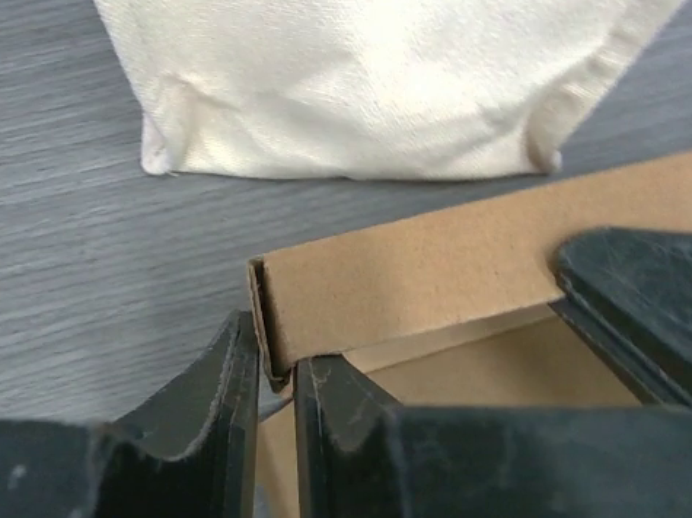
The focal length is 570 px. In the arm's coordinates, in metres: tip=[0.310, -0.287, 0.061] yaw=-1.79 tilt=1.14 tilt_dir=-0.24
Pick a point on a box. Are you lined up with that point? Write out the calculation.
Box: at (434, 301)
Where the gripper would land if it went straight down: (275, 332)
Error right in the picture ~ 0.027 m
Error up in the picture ~ -0.001 m
Picture right, in the arm's axes = (cos(yaw), sin(yaw)) = (cos(-1.79), sin(-1.79)) = (-0.217, -0.976)
Picture up, in the arm's axes = (-sin(yaw), cos(yaw)) = (0.976, -0.217)
Move = error right * picture right + error up * picture up = 0.027 * (-0.217, -0.976) + (-0.001) * (0.976, -0.217) = (-0.007, -0.026) m
Goal = tip + move = (0.310, -0.287) + (-0.007, -0.026) = (0.303, -0.313) m
Distance to move = sqrt((-0.007)**2 + (-0.026)**2) = 0.027 m
Lined up (within 0.02 m)? 0.027 >= 0.02, so no
